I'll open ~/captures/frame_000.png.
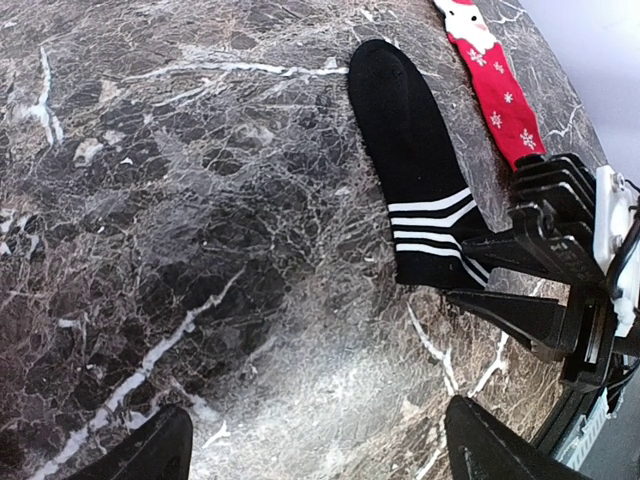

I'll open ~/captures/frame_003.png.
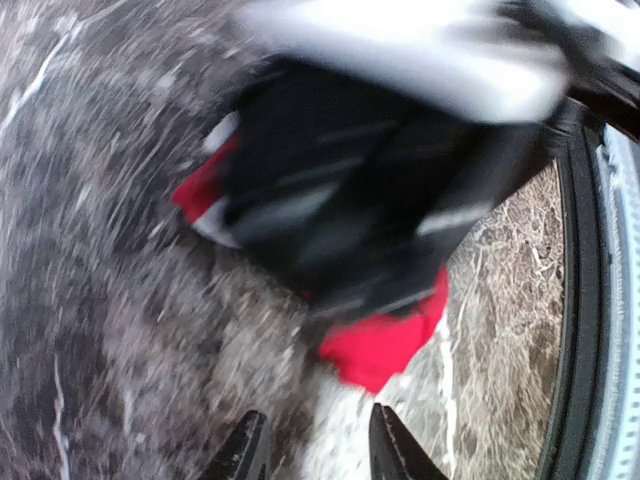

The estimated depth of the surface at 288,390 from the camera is 13 centimetres.
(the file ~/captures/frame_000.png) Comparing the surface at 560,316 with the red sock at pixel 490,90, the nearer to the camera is the surface at 560,316.
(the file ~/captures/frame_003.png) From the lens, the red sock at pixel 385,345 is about 11 centimetres away.
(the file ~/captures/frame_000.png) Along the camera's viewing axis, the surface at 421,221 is 20 centimetres out.
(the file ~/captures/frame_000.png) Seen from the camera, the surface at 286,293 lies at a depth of 17 centimetres.
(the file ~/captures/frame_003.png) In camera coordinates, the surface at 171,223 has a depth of 13 centimetres.
